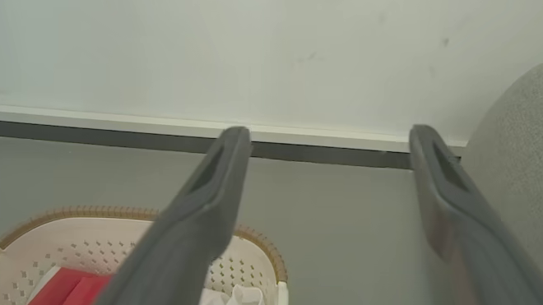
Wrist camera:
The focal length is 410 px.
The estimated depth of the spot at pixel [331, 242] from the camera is 555 mm.
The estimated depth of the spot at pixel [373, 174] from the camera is 627 mm.
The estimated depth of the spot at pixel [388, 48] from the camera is 505 mm.
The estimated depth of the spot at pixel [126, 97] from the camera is 644 mm.
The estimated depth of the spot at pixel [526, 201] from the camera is 294 mm.
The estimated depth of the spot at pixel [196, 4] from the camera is 521 mm.
